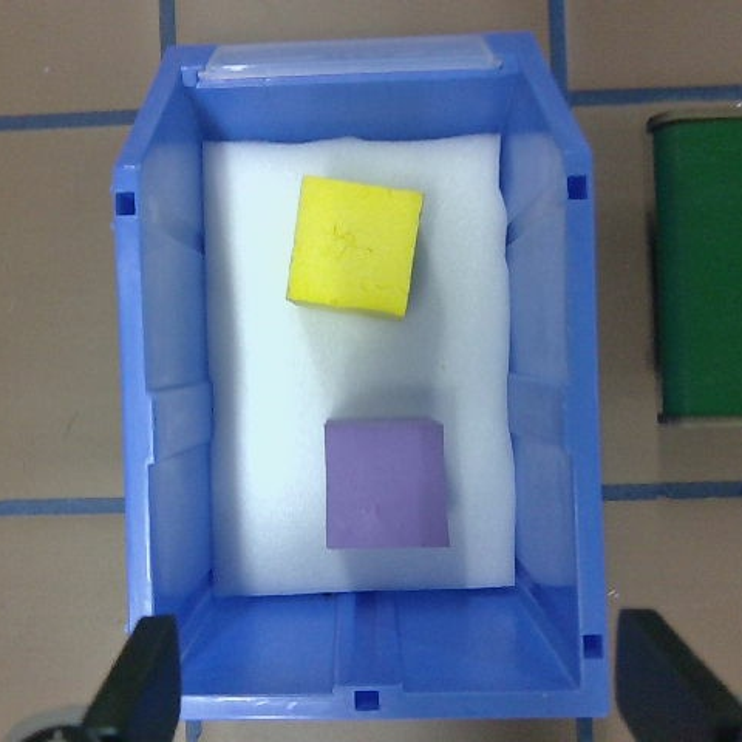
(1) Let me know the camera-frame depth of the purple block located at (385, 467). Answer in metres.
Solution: 0.344 m
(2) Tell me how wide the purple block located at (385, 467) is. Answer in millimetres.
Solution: 56 mm
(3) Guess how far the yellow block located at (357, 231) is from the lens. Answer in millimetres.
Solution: 345 mm
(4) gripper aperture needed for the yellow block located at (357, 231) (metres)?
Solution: 0.058 m
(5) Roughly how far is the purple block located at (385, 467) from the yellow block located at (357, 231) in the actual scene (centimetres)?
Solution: 11.5 cm
